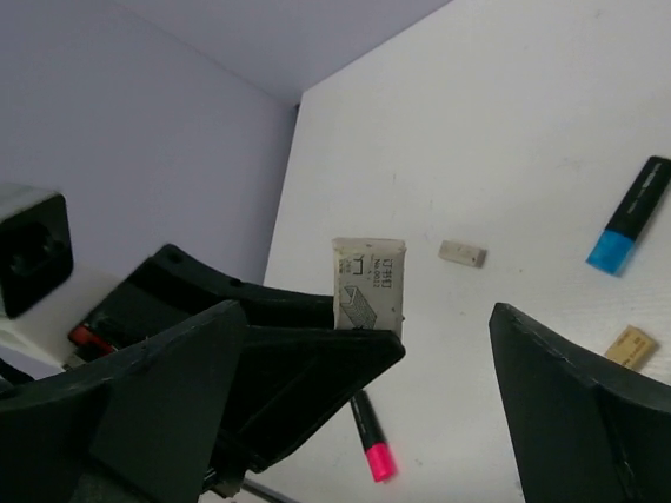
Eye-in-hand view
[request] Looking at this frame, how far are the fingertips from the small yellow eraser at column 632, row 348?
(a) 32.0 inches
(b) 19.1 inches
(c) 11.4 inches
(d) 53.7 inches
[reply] (c)
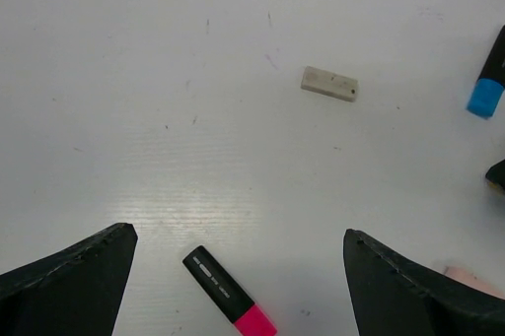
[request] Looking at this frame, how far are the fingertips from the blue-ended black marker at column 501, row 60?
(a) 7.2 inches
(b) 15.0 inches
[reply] (b)
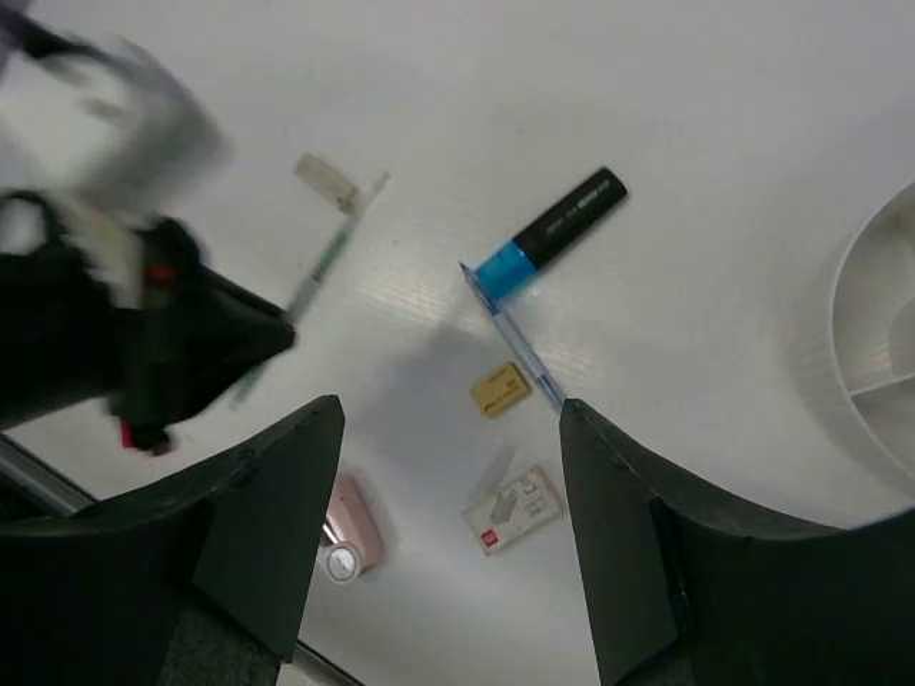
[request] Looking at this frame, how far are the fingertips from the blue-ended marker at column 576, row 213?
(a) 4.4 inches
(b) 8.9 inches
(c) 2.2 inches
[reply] (b)
